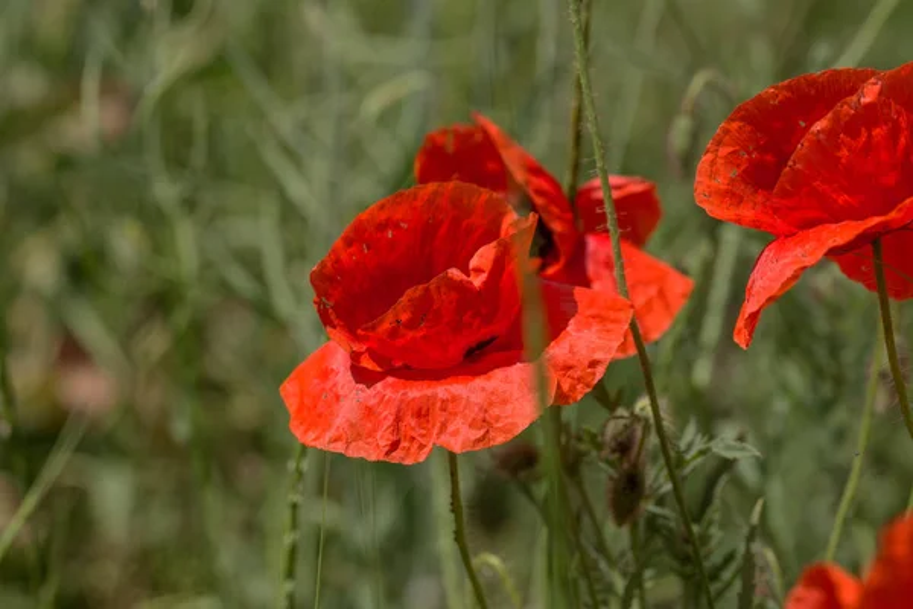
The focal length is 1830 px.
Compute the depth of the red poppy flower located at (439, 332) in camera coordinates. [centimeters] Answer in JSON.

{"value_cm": 36.3}

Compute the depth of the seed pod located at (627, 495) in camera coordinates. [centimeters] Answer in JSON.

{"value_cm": 38.3}

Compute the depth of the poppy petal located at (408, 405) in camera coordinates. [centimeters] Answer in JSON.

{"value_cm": 35.7}

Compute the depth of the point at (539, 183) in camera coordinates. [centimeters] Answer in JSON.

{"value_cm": 40.0}

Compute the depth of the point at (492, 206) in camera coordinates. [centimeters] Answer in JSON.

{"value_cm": 37.3}

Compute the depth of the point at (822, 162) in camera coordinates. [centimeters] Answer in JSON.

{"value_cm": 35.0}

